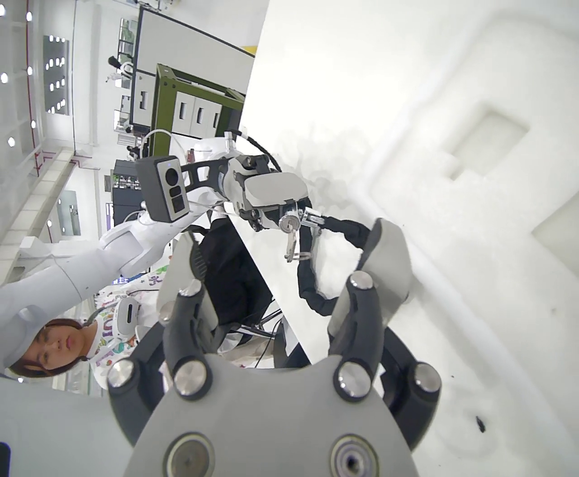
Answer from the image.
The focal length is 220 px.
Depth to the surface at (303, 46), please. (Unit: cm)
35.6 cm
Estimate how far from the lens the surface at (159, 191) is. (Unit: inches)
8.3 in
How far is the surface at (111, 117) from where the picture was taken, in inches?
194.8 in
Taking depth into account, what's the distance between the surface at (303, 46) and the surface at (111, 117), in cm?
667.2 cm
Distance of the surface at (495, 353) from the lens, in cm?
14.1 cm
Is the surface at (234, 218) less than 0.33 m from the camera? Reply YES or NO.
NO
